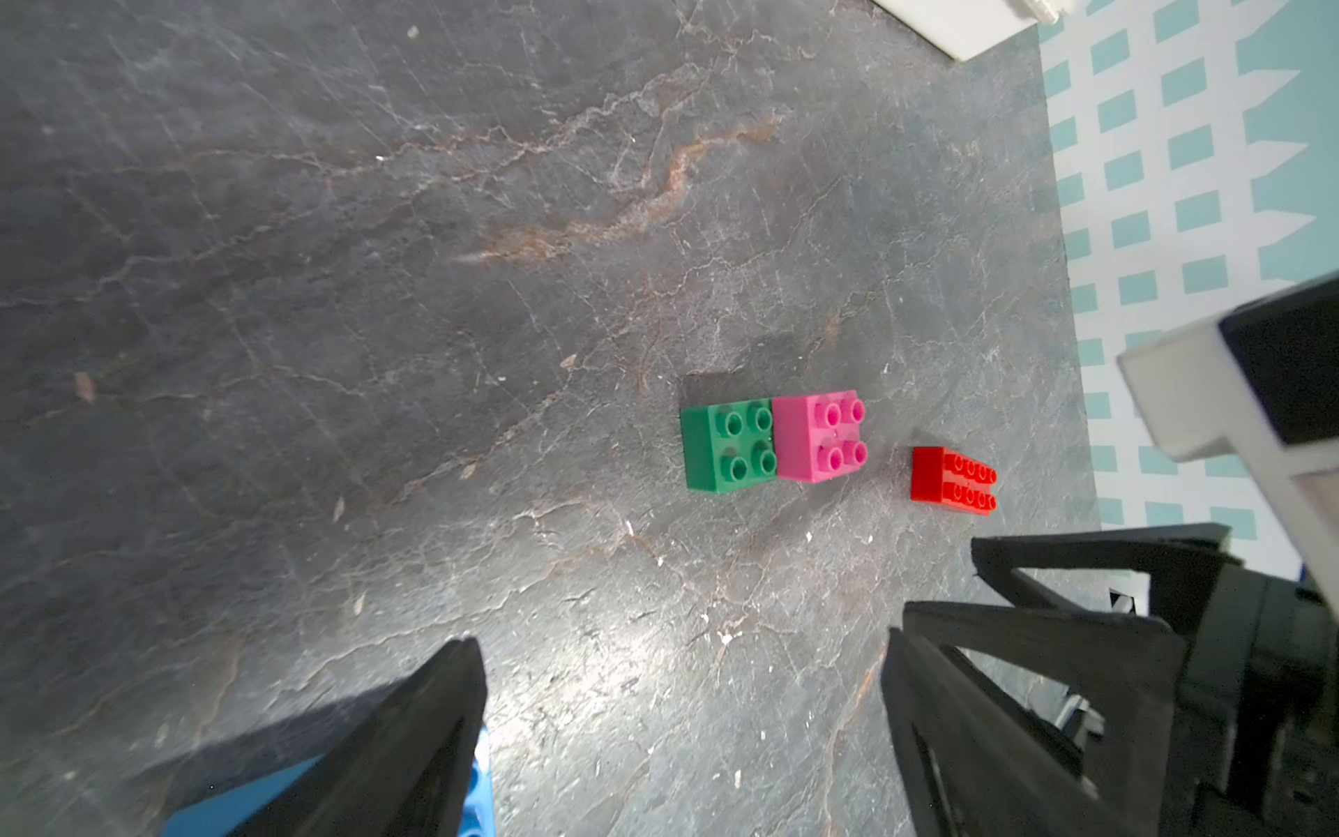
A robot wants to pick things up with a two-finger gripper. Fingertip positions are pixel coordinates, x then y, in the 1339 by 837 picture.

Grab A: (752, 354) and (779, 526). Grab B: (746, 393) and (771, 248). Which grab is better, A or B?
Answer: A

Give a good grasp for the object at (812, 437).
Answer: [[756, 372], [767, 507]]

